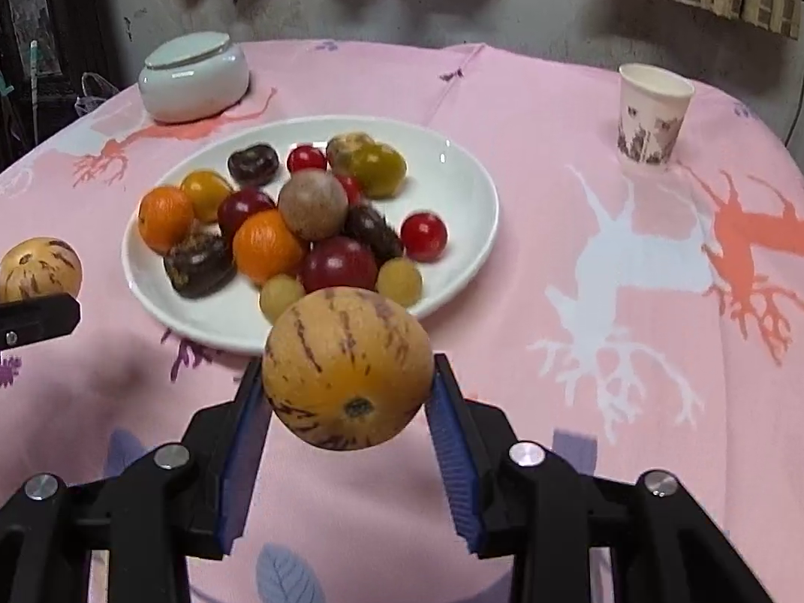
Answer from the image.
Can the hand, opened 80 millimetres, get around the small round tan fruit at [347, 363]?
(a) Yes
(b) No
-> a
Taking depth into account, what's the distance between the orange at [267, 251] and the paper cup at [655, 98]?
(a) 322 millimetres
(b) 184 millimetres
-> a
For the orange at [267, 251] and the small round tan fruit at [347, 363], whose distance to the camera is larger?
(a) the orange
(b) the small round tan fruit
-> a
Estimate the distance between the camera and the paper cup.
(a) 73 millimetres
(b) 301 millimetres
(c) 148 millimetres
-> b
